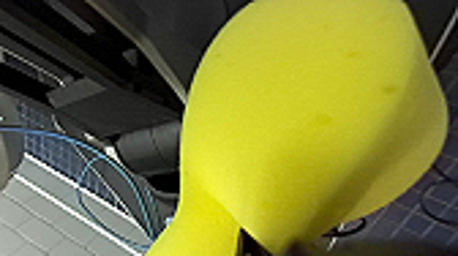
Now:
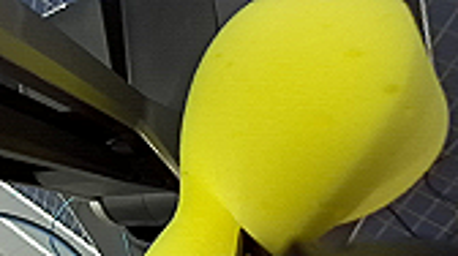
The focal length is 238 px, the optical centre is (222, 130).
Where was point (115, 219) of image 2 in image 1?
[135, 170]
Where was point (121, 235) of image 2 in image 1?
[144, 191]
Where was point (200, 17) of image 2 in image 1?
out of view
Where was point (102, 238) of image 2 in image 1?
[127, 195]
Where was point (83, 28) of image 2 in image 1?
out of view
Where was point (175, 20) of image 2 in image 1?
out of view
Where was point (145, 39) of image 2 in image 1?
out of view
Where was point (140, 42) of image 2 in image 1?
out of view
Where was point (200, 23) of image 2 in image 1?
out of view
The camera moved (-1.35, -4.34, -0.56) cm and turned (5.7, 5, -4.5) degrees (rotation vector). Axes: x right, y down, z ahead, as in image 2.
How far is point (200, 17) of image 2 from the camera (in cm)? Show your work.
Same point in image 1: out of view, so can't triangulate
Estimated depth ~ 36.2 cm
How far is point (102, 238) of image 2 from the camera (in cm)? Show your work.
Same point in image 1: (127, 195)
Lens distortion: small
Without the rotation = (127, 195) rotated by (-5.7, -5, 4.5) degrees = (92, 215)
Parallax in y = 215 - 238 = -23 px
Pixels from centre = 215 - 130 = 85 px
Depth = (focal length * move down - pixels from centre * move ahead) / parallax = (238 * (-4.34) - 85 * (-0.56)) / (-23) = (-1032.92 - (-47.6)) / (-23) = -985.32 / (-23) = 42.8 cm
